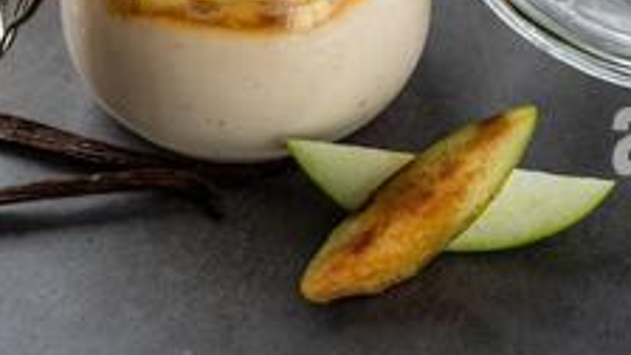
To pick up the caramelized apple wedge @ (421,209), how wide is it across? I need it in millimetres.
19 millimetres

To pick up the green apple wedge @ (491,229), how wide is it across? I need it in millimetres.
24 millimetres

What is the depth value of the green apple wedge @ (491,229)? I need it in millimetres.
764 millimetres

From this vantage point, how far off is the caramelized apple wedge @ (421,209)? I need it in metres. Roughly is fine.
0.76 metres

